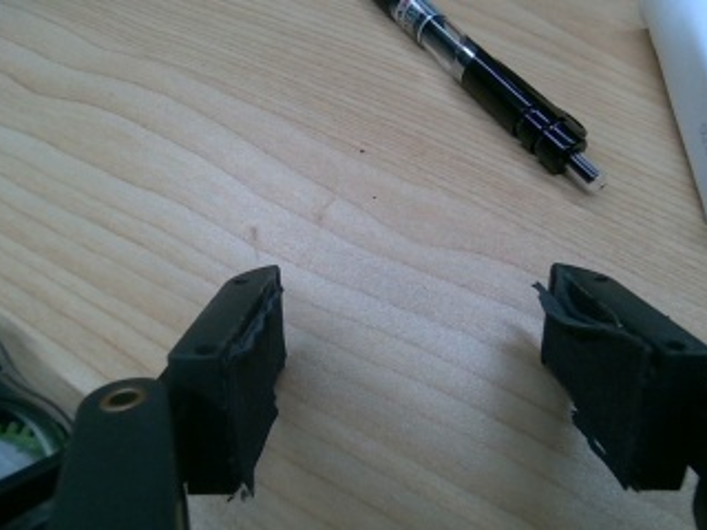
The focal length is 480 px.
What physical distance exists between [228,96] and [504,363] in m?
0.12

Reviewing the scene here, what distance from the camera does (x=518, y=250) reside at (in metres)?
0.12

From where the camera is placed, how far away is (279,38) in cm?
16.9

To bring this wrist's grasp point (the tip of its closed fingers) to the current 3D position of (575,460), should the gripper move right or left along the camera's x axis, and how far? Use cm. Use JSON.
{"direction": "right", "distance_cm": 3.1}

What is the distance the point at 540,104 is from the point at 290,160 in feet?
0.24

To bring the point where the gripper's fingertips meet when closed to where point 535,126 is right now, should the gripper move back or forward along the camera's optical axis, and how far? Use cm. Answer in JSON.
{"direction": "forward", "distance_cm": 1.8}

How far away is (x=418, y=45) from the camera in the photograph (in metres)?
0.16

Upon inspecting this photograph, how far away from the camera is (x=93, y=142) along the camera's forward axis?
0.14m

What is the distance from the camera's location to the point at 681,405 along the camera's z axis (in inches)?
2.39

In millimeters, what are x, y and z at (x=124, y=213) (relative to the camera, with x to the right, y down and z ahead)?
(-61, -14, 130)

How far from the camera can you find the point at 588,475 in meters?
0.09

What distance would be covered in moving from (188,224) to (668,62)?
149mm

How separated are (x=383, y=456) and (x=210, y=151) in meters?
0.10

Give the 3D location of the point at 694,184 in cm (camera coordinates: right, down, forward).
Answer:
(9.5, -2.2, 12.9)

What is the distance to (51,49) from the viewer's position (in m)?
0.17

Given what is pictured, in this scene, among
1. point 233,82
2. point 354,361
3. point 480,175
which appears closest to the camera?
point 354,361

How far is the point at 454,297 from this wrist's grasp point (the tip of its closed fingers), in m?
0.01

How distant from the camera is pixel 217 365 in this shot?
0.06 m

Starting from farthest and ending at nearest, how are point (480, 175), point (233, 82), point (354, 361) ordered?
point (233, 82) → point (480, 175) → point (354, 361)

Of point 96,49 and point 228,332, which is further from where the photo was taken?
point 96,49

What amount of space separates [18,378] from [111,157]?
65 millimetres

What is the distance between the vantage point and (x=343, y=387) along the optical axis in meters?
0.10

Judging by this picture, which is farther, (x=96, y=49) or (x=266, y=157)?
(x=96, y=49)

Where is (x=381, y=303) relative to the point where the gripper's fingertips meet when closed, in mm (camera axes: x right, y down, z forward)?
(-7, 3, 2)

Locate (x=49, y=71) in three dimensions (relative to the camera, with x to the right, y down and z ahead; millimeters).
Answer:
(-100, -64, 162)

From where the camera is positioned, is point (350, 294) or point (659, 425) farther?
point (350, 294)

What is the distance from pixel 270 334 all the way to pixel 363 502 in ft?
0.13
